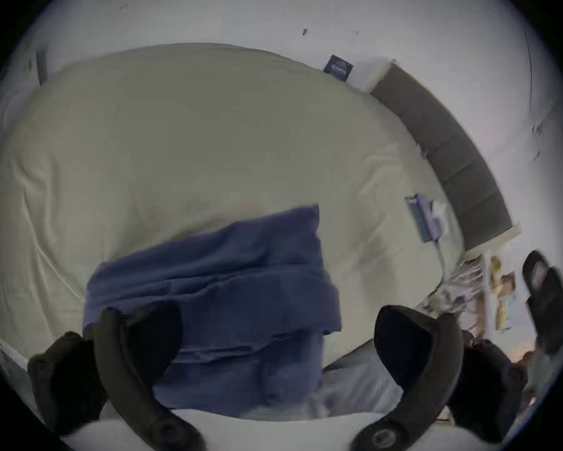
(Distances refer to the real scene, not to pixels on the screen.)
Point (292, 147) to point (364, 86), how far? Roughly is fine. 1.19 metres
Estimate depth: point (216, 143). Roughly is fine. 0.23 metres
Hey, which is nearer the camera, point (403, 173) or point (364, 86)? Point (403, 173)
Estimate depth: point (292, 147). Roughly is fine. 0.29 metres
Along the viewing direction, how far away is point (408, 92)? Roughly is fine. 0.65 metres
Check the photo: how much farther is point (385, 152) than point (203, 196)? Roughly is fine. 0.29 metres
